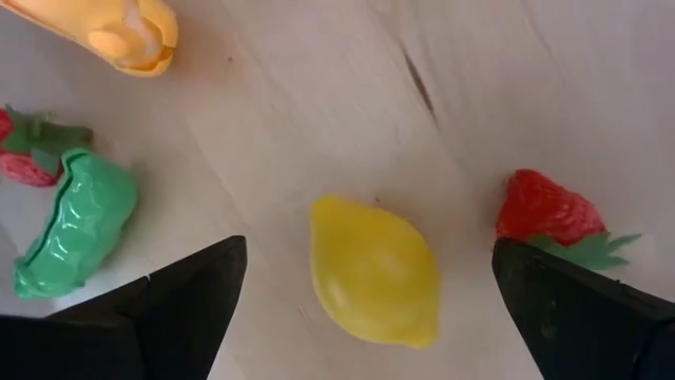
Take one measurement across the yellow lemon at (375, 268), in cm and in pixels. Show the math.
Actual span: about 4.1 cm
Opposite edges: (375, 208), (375, 342)
Span in pixels = 342 - 208 = 134 px
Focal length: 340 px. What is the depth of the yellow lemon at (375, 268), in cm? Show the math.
Distance = focal length * actual span / span in pixels = 340 * 4.1 / 134 = 10.4 cm
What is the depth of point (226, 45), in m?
0.144
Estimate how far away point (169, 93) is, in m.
0.153
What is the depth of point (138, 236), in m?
0.168
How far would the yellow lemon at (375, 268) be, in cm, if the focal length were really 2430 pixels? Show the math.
Distance = focal length * actual span / span in pixels = 2430 * 4.1 / 134 = 74.4 cm
